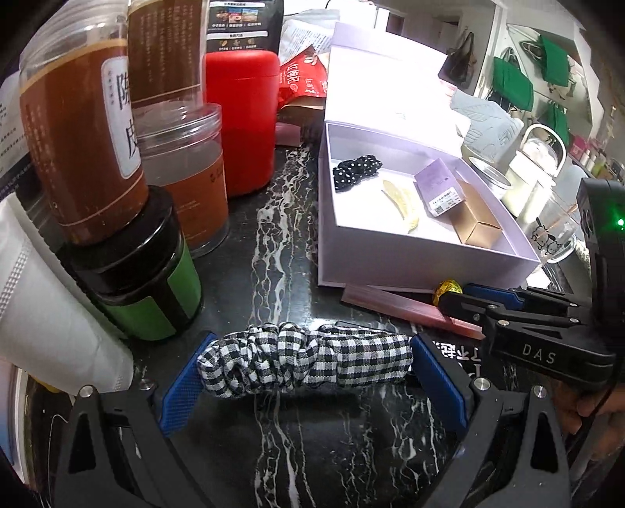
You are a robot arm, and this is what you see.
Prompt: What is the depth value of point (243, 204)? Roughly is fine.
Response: 0.23 m

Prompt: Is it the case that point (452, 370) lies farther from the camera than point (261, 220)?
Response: No

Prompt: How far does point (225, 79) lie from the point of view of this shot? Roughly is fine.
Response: 0.14 m

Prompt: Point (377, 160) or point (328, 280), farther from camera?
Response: Point (377, 160)

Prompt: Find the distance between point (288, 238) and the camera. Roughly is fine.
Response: 0.21 m

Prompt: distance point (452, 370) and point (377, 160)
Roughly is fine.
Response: 0.29 m

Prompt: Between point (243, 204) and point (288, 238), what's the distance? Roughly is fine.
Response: 0.07 m

